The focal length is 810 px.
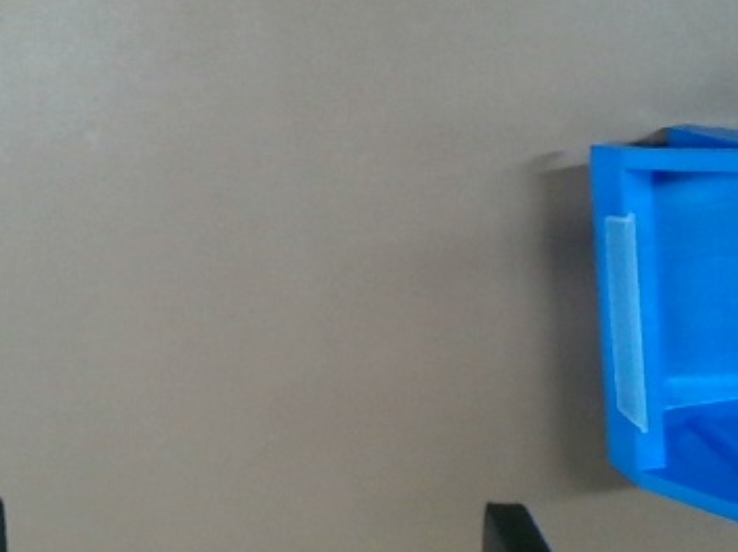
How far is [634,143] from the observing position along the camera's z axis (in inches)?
23.85

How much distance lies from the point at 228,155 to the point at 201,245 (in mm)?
71

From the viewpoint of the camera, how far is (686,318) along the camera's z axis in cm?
64.4

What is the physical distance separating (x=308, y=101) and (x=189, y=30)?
99 millimetres

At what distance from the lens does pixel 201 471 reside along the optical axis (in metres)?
0.644

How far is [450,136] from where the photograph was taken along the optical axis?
0.596 metres

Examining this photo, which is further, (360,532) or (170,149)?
(360,532)

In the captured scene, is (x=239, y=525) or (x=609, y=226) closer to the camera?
(x=609, y=226)

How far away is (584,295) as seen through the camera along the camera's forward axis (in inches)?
24.85

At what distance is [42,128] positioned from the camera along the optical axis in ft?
1.875

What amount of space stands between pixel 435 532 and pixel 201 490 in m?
0.193

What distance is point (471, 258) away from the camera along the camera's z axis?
61.8cm

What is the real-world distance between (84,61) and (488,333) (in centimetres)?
36.2

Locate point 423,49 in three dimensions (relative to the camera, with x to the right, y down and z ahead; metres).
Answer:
(0.038, -0.162, 0.579)

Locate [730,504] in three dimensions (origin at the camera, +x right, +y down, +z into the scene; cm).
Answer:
(23.6, 15.0, 55.6)

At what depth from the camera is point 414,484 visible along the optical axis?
0.660 meters

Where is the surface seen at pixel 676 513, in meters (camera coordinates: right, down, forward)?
(0.246, 0.191, 0.681)

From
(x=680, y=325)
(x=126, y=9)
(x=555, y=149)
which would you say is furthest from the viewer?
(x=680, y=325)

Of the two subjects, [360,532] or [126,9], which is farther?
[360,532]

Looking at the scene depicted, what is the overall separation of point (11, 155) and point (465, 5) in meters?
0.347

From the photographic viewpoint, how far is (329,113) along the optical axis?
586 millimetres

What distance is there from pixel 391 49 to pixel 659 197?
22.7cm

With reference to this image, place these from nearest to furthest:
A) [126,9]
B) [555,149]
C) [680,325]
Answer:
[126,9]
[555,149]
[680,325]
